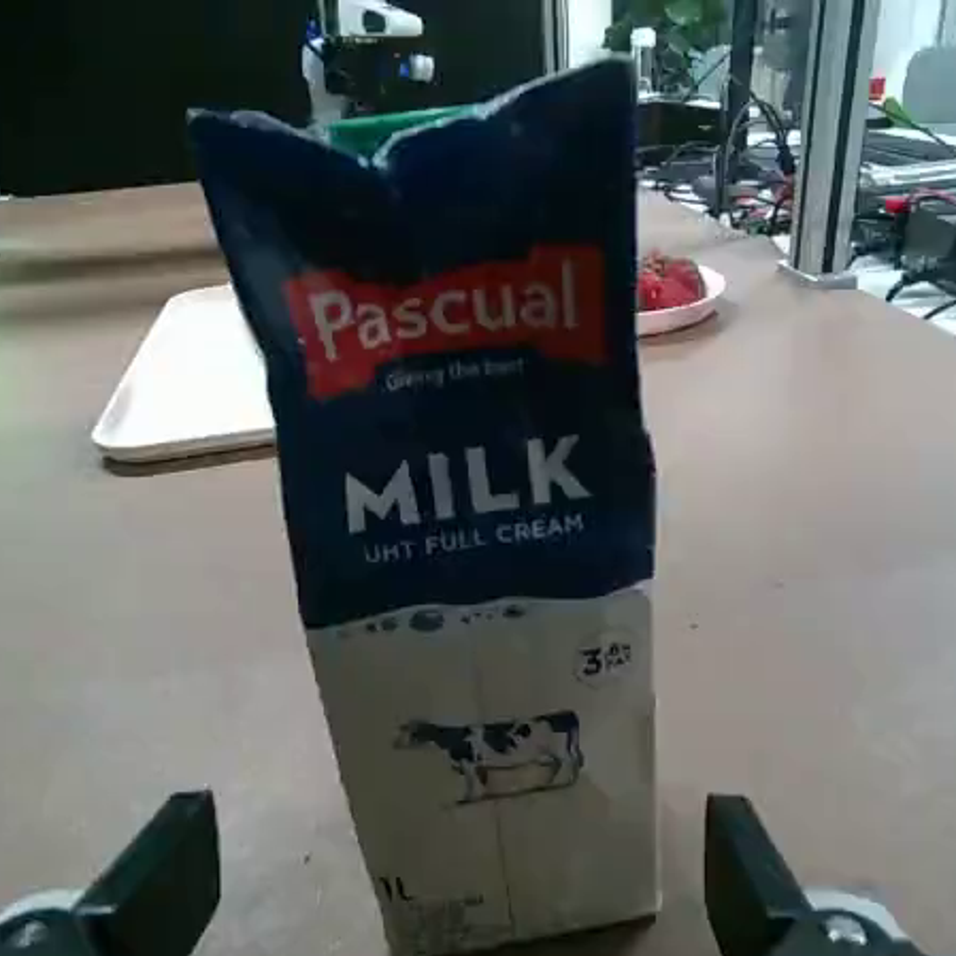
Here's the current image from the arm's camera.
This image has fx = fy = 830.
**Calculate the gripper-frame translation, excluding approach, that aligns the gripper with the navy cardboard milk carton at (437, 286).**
left by 4 mm, up by 93 mm

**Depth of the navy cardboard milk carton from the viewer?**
131 mm

